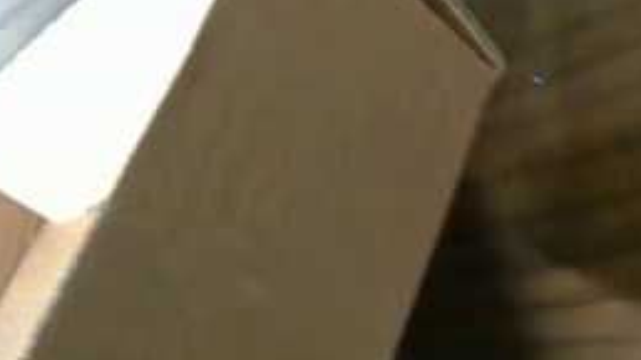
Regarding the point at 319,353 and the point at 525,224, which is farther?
the point at 525,224

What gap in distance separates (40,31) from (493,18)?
0.177 metres

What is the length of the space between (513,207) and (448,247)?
0.017m

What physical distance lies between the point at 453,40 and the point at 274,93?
0.028m

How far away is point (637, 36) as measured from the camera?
3.97 inches

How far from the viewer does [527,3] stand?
114 mm

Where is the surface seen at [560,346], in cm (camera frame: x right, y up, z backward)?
(3.7, -2.5, -11.9)

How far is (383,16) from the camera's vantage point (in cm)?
9.9

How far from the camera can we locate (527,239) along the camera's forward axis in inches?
4.76

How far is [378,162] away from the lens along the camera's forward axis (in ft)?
0.317

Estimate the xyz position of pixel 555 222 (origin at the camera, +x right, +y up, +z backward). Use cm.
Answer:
(3.5, -0.6, -11.6)

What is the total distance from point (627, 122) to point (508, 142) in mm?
21

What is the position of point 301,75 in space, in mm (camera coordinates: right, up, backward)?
(-2, 11, -92)

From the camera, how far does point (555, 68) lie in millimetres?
112

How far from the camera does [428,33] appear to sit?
0.335ft

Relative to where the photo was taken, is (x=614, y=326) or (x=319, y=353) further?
(x=614, y=326)

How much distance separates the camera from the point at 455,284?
135mm

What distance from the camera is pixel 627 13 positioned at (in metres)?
0.101
